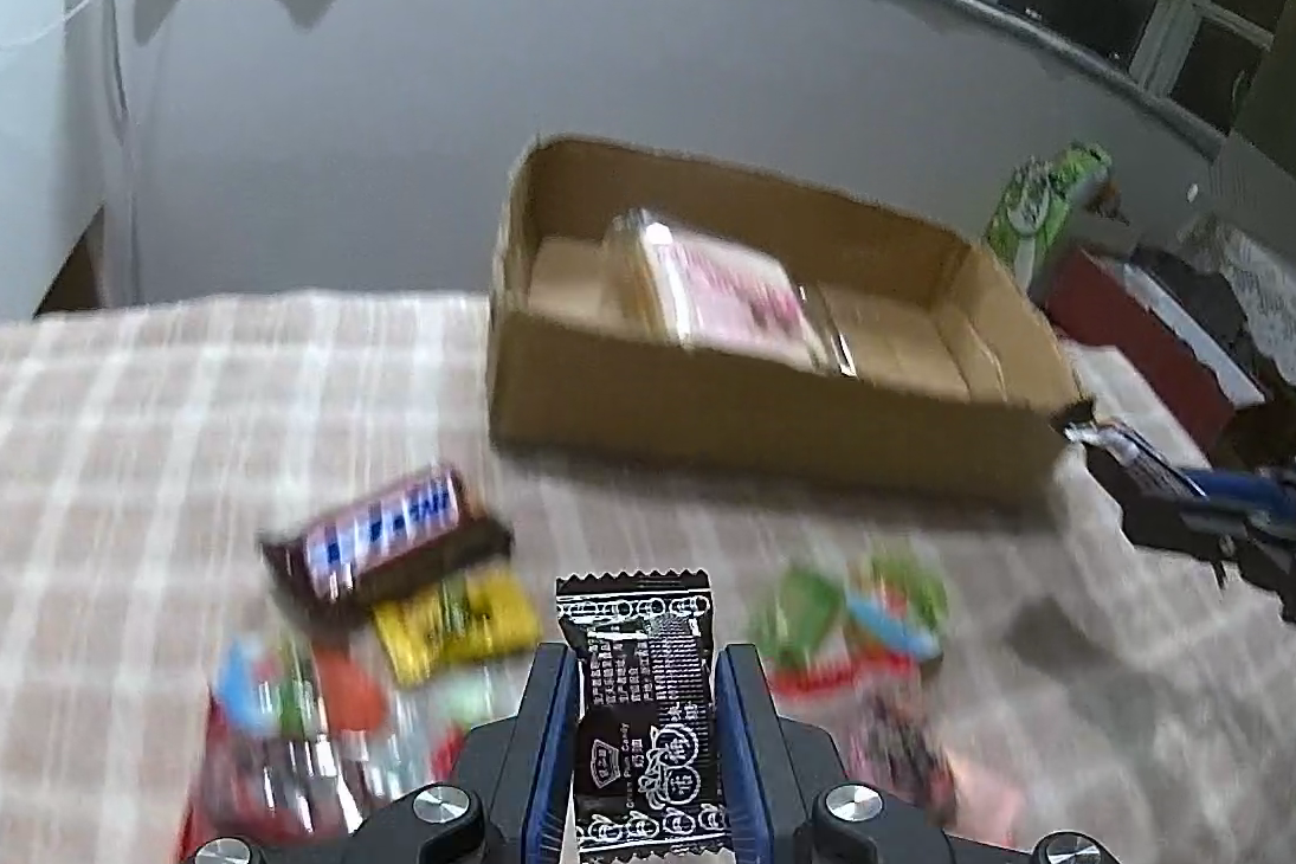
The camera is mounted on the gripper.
### What distance separates the yellow candy at column 472, row 618 from the camera? Round it.
8 inches.

### Is the width of the brown chocolate bar at column 380, row 548 above 0.6 inches?
Yep.

